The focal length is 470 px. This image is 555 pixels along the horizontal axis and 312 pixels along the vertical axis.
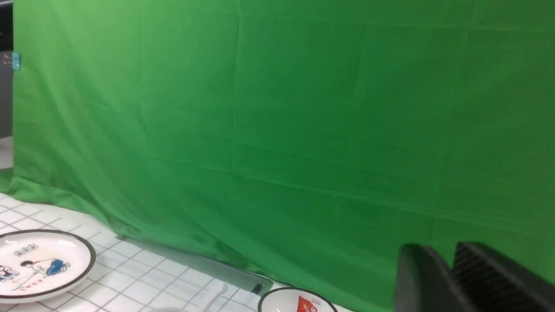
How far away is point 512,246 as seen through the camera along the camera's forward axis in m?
0.604

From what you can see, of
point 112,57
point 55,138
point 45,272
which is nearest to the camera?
point 45,272

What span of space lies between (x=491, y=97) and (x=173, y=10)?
1.563 feet

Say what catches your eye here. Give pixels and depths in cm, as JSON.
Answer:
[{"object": "draped green cloth", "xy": [296, 115], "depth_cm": 68.6}]

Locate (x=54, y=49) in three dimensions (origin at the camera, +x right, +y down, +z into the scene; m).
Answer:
(-0.412, -0.196, 0.867)

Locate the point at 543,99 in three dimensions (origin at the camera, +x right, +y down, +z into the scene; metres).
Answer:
(0.311, -0.066, 0.553)

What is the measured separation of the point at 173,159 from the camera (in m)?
0.801

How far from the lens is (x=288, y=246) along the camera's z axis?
0.742m

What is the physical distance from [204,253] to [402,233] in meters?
0.333

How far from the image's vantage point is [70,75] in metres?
0.859

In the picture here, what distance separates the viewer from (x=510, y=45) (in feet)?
1.817

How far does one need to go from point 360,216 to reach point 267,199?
0.150 metres

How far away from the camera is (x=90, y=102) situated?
0.848m

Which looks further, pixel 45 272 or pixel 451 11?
pixel 45 272

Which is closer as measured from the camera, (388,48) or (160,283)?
(388,48)

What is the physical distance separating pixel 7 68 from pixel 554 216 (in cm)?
116.2

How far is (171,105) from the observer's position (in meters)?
0.773

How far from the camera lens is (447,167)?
61.4cm
